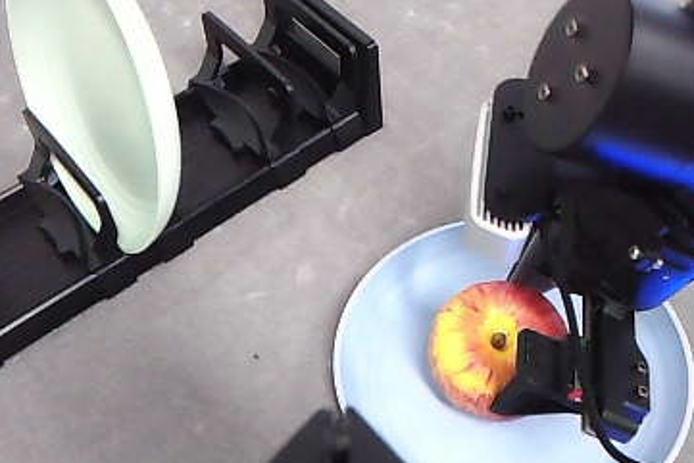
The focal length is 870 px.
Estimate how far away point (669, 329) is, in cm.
49.7
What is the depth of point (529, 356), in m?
0.429
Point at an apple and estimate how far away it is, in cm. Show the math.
Pixel: (471, 346)
Opposite edges: (448, 399), (526, 289)
Span in pixels = √((526 − 448)² + (399 − 289)²) = 135 px
Physical span ≈ 7.3 cm
Distance = focal length × physical span / span in pixels = 870 × 7.3 / 135 = 47.0 cm
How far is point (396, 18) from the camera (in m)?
0.700
